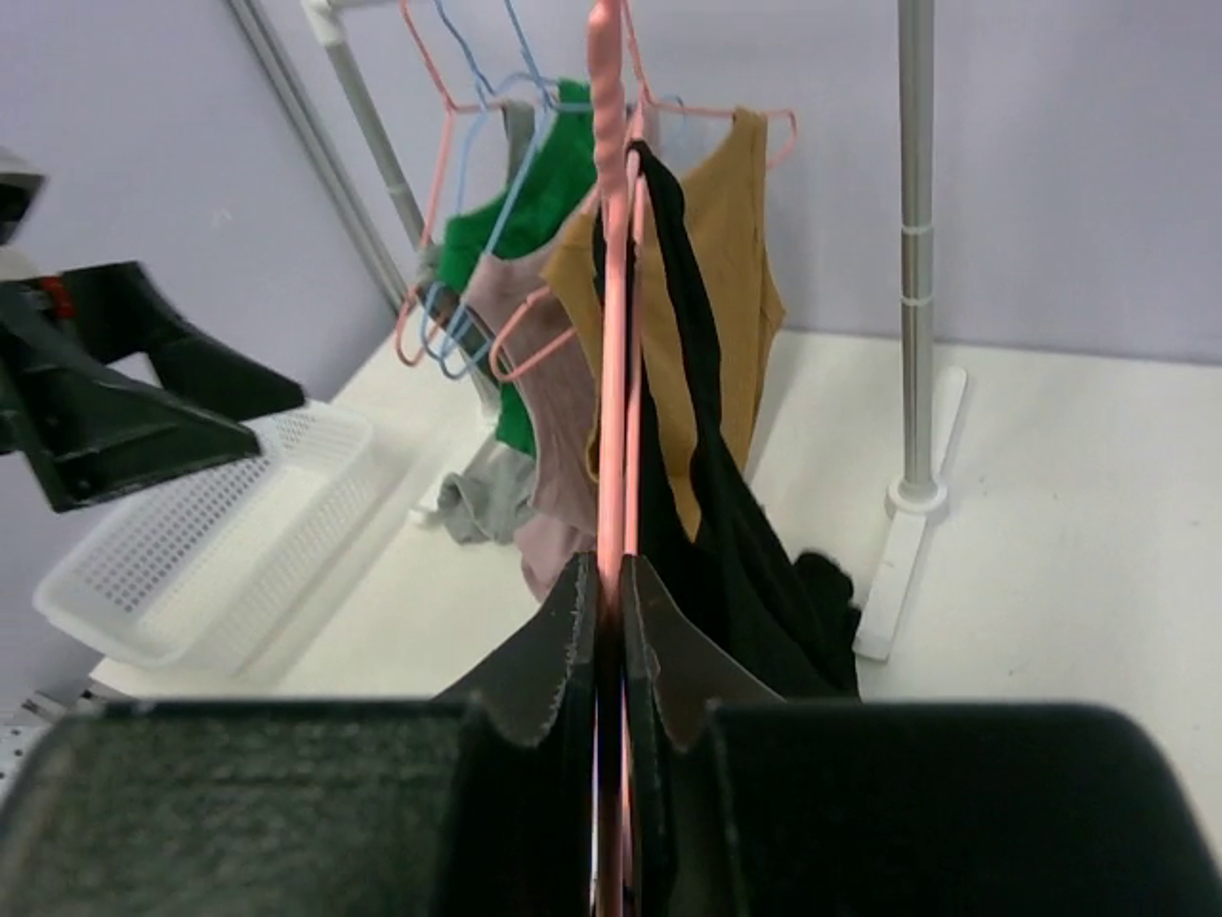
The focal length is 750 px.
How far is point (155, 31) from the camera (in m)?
0.844
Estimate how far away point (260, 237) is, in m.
1.008
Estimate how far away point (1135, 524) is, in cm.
67.8
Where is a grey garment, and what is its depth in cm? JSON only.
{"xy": [482, 501], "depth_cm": 85.6}
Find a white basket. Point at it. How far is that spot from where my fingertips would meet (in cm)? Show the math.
Where the fingertips would meet: pixel (609, 564), depth: about 14.9 cm
White basket: pixel (201, 562), depth: about 93.2 cm
Ahead = object depth - fingertip depth = 93.2 - 14.9 = 78.3 cm
Right of the fingertips: about -52.2 cm
Down from the fingertips: about 10.1 cm
Straight-line distance = sqrt(ahead^2 + right^2 + down^2) = sqrt(78.3^2 + (-52.2)^2 + 10.1^2) = 94.6 cm
